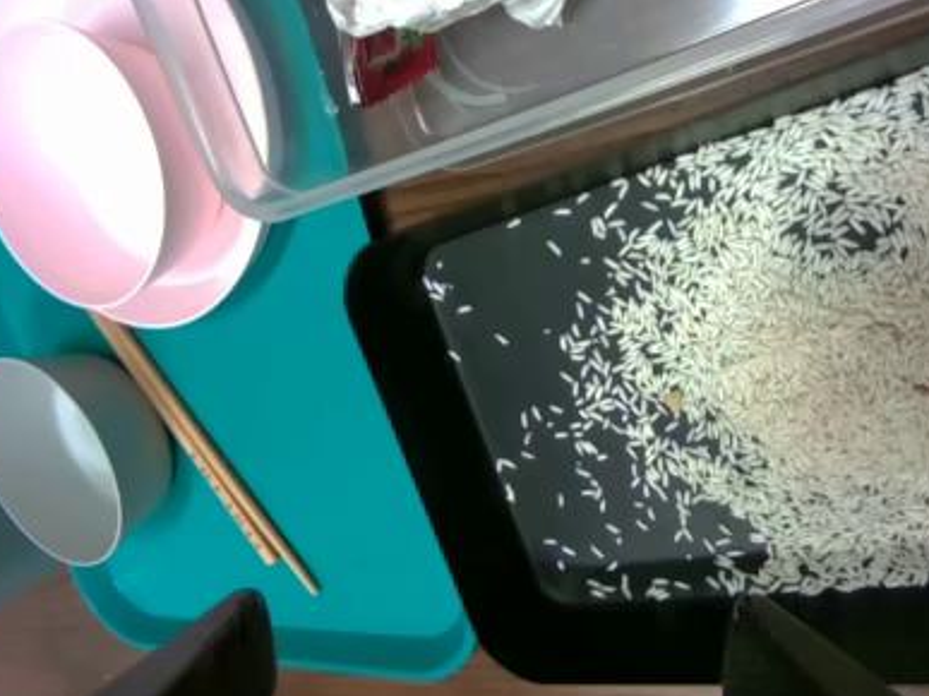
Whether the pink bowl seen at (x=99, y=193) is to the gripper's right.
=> No
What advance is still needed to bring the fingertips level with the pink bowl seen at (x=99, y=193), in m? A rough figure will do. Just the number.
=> 0.31
